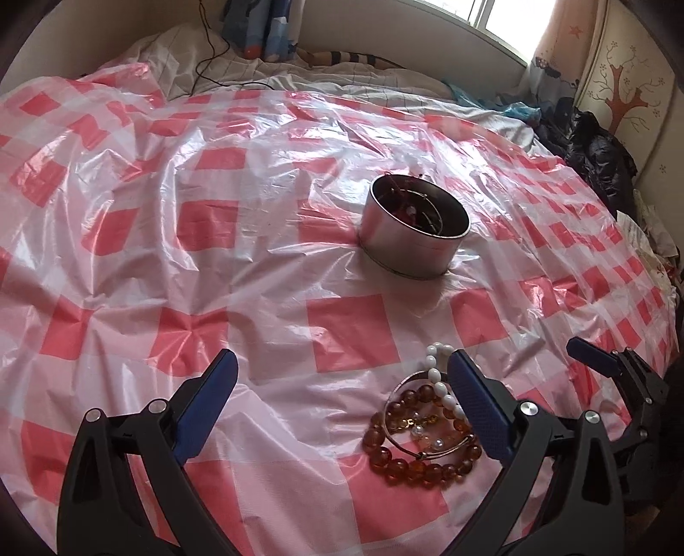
Question: How much distance separates the camera from the surface at <300, 465>?
1. 0.196 m
2. 0.106 m
Answer: 2

Question: How far from the camera would you say the surface at <134, 150> is?
1. 0.245 m
2. 0.122 m
3. 0.347 m
4. 0.173 m
Answer: 1

Question: Which one is more in the foreground, the surface at <327, 347> or the surface at <490, 417>?
1. the surface at <327, 347>
2. the surface at <490, 417>
Answer: 2

